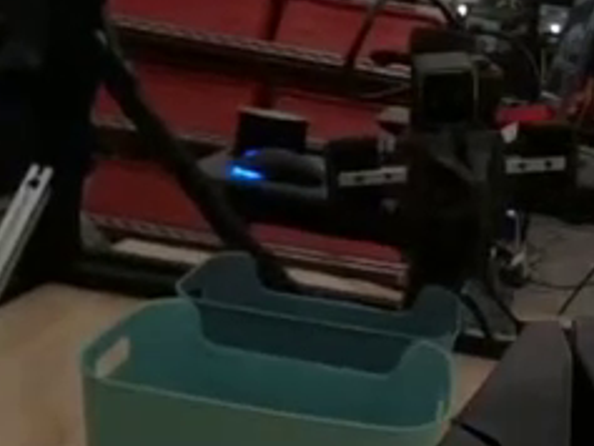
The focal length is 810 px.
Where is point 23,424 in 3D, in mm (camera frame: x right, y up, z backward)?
(-165, -126, -556)

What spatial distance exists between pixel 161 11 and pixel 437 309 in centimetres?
204.1

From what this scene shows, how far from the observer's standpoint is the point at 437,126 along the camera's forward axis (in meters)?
0.599

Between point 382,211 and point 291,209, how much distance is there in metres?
0.470

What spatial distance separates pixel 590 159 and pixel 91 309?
0.787 meters

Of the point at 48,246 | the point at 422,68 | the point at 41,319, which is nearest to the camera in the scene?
the point at 422,68

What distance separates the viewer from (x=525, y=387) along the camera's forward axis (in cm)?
8.1

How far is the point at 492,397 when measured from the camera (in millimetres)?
79

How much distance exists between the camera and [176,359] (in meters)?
0.564

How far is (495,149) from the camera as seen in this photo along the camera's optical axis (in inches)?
22.48

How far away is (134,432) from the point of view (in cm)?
43.3

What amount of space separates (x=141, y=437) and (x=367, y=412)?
0.567 ft

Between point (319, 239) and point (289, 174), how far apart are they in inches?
4.04

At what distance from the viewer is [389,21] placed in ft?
7.888

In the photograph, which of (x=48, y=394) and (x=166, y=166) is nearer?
(x=48, y=394)

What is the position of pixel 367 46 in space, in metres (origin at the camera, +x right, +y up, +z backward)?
(0.212, 0.519, -2.414)

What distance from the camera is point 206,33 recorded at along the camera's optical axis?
2.486 m

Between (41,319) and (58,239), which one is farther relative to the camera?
(58,239)

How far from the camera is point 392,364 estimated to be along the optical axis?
555 millimetres

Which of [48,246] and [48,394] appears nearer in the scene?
[48,394]

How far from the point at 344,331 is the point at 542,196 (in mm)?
188

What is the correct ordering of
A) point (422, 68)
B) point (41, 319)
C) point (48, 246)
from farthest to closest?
point (48, 246), point (41, 319), point (422, 68)

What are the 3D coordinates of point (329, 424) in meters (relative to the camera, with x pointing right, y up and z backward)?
(0.017, -0.098, -0.406)
